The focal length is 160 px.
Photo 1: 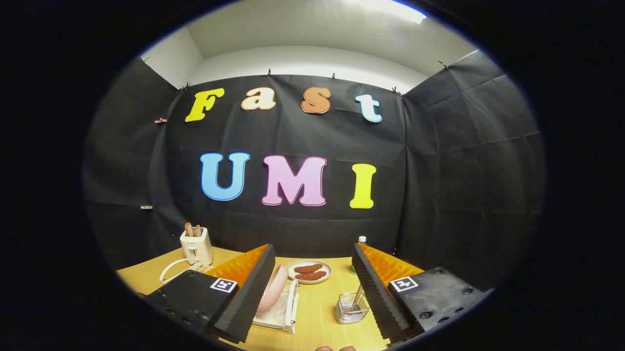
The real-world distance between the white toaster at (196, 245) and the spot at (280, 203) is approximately 50.6 centimeters.
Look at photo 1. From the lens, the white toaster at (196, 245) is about 47.2 centimeters away.
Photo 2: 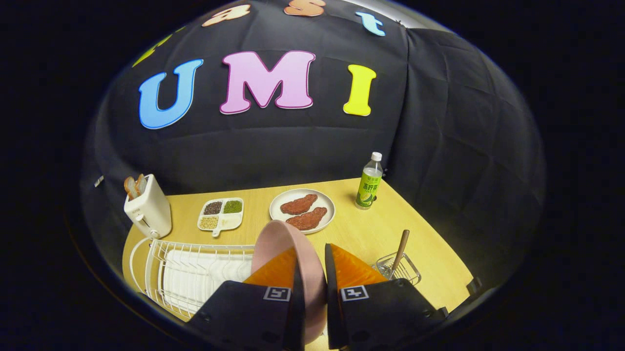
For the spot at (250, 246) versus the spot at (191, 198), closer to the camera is the spot at (250, 246).
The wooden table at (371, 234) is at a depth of 41.5 centimeters.
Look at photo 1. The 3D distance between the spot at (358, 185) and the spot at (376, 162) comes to 21.4 centimeters.
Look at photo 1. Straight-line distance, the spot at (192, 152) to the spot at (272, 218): 68.8 centimeters.
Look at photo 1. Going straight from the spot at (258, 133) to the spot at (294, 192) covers 44.0 centimeters.
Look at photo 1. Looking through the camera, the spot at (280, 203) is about 82.8 centimeters away.
